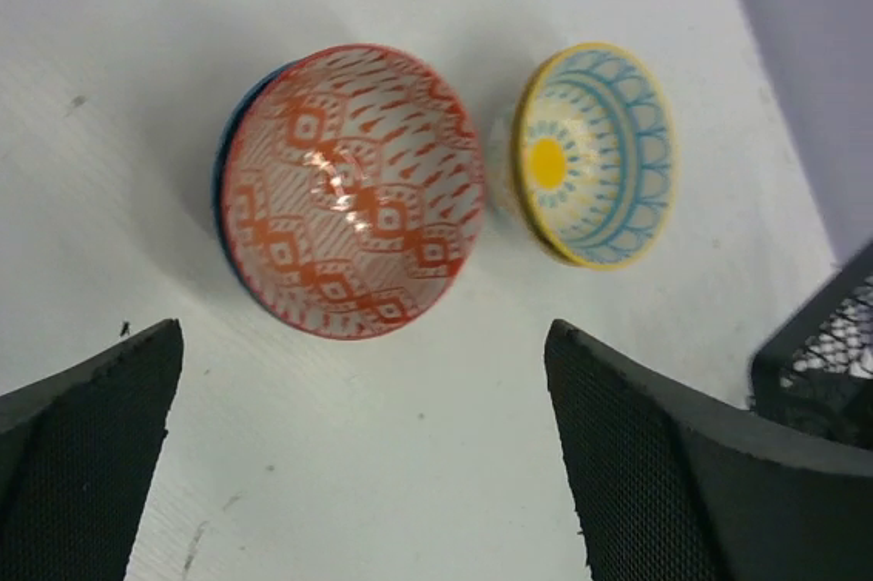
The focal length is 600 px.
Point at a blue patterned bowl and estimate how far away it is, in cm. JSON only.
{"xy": [593, 136], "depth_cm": 37.4}
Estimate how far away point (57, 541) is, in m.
0.091
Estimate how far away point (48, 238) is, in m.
0.243
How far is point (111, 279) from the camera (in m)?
0.257
